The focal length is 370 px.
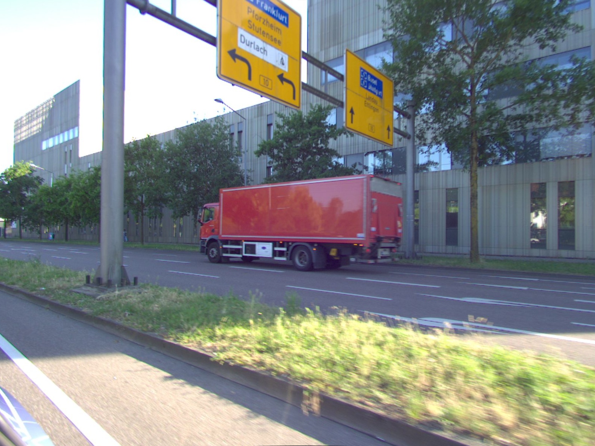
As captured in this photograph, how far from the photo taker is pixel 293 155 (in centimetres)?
2156

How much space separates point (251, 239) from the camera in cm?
1585

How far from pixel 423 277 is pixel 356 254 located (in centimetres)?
249

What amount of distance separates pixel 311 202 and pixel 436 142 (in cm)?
1032

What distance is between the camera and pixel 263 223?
50.6ft

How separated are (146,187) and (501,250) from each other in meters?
30.0

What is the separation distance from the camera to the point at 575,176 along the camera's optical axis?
773 inches

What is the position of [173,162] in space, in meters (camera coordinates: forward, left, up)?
(28.84, 9.52, 4.55)

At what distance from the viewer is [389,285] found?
10.8 metres

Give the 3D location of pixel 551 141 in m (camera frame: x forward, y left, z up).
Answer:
(20.57, -14.29, 4.45)

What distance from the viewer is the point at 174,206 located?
30449mm

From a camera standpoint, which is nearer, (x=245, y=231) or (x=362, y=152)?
(x=245, y=231)

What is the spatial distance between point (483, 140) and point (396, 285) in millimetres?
12110

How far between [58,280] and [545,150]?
23.6 metres

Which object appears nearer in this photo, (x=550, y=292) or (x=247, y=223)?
(x=550, y=292)

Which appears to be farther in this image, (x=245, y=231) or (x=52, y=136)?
(x=52, y=136)

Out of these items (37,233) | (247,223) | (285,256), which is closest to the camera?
(285,256)

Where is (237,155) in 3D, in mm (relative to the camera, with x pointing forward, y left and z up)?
(27123, 4363, 4810)

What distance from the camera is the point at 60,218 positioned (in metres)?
47.9

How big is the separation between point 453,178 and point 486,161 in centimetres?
627

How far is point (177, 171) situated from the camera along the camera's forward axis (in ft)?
89.9

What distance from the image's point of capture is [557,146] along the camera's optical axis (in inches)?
801

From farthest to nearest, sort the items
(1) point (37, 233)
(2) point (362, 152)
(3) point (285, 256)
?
1. (1) point (37, 233)
2. (2) point (362, 152)
3. (3) point (285, 256)
